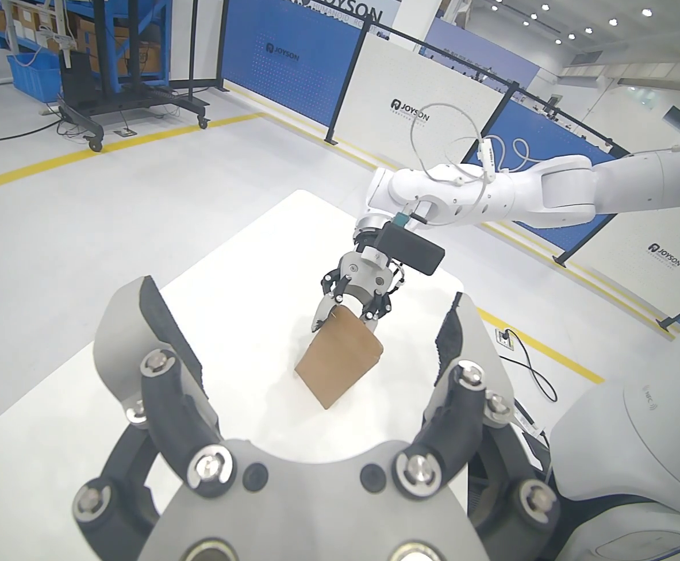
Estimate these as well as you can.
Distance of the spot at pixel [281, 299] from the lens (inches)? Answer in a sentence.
It's about 21 in away.
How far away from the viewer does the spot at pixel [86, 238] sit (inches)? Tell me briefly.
44 in.
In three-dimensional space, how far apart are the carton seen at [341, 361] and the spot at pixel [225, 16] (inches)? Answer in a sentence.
My estimate is 154 in.
